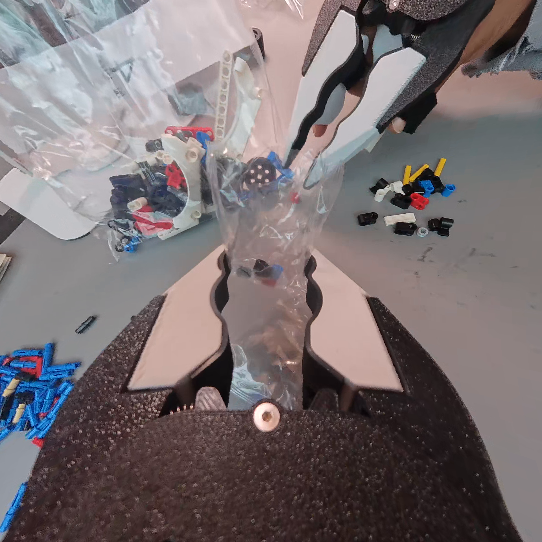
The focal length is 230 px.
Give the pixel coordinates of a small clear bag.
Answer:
(264, 223)

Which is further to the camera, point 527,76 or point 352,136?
point 527,76

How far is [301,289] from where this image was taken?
185mm

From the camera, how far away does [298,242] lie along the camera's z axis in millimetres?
105

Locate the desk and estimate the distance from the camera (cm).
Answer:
[439, 293], 17.0 cm

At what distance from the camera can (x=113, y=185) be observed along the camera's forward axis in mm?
176

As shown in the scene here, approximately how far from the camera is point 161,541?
0.119 ft

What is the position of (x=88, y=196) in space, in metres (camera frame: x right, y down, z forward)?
(-0.140, -0.057, 0.174)

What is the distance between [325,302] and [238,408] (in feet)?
0.380

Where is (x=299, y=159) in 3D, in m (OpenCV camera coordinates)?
(0.026, -0.099, 0.201)

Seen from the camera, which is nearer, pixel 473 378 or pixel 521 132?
pixel 473 378

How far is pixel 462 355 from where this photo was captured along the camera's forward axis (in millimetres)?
153

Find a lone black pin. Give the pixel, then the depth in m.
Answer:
(85, 324), 0.191 m

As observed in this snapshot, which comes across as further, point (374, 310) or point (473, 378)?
point (473, 378)

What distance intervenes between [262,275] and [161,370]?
0.065 meters

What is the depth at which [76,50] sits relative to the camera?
14.8 centimetres

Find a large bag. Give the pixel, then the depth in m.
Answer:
(88,102), 0.161 m

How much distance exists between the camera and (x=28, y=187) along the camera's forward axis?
10.45 inches

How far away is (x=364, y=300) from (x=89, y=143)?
0.695ft

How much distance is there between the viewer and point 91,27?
147 mm

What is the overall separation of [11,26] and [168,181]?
0.108 metres
